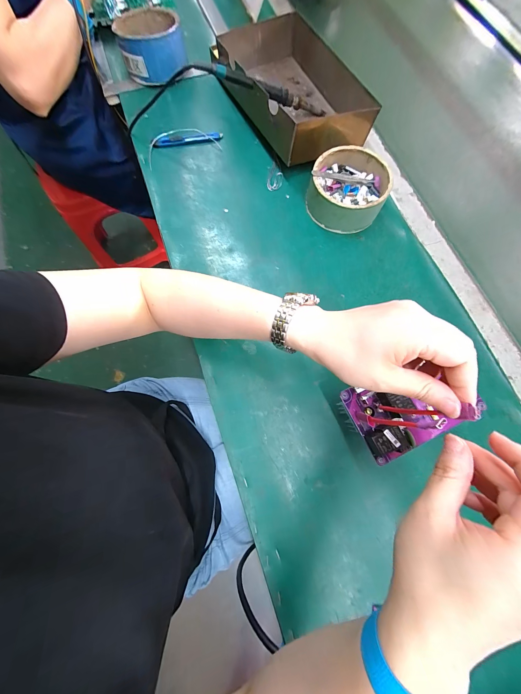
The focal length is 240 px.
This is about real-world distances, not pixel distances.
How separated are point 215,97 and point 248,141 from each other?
13.2cm

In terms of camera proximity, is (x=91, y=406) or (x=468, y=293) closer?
(x=91, y=406)

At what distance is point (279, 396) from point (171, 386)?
0.267 metres

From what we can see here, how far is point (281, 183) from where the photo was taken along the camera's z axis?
1.394ft

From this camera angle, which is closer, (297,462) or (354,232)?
(297,462)

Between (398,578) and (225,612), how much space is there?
3.207ft

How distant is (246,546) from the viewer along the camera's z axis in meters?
0.434

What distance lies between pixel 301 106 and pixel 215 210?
258 millimetres

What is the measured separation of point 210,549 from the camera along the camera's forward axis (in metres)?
0.412

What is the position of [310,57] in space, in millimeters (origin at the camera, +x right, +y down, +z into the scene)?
(97, -560, 467)

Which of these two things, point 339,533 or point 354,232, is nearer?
point 339,533

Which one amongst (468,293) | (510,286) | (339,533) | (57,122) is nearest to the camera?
(339,533)

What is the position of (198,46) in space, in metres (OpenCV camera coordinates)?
(-0.137, -0.666, 0.535)

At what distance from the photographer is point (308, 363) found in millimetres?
338

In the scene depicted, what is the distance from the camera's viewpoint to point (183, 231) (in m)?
0.398

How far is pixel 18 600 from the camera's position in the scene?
12.2 cm

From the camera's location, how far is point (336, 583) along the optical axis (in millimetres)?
278

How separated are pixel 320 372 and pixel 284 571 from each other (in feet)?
0.782

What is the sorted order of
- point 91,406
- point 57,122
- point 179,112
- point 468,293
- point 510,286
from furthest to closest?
point 57,122 → point 179,112 → point 510,286 → point 468,293 → point 91,406

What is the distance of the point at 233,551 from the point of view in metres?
0.424

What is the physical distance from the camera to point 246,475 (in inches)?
11.96

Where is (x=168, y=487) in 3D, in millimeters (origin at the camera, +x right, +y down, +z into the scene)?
(-98, 150, 258)

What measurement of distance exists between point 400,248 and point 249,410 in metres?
0.352
